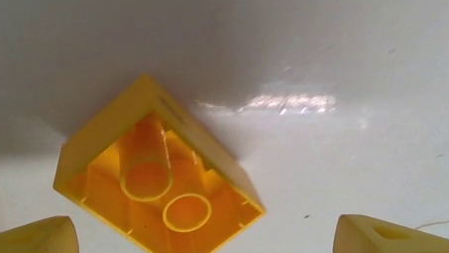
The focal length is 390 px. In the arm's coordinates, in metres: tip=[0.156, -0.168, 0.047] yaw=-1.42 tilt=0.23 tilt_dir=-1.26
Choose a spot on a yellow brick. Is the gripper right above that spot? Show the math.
Yellow brick: pixel (159, 181)
Spot straight below the gripper: (195, 206)
Error right in the picture ≈ -0.009 m
Error up in the picture ≈ 0.010 m
Picture right, in the arm's axes = (cos(yaw), sin(yaw)) = (cos(-1.42), sin(-1.42)) = (0.150, -0.989)
Picture up, in the arm's axes = (-sin(yaw), cos(yaw)) = (0.989, 0.150)
Move = error right × picture right + error up × picture up = -0.009 × (0.150, -0.989) + 0.010 × (0.989, 0.150) = (0.009, 0.010) m
Goal = tip + move = (0.156, -0.168) + (0.009, 0.010) = (0.165, -0.158) m
Distance to move = √(0.009² + 0.010²) = 0.013 m
Lined up (within 0.02 m)? 0.013 < 0.02, so yes
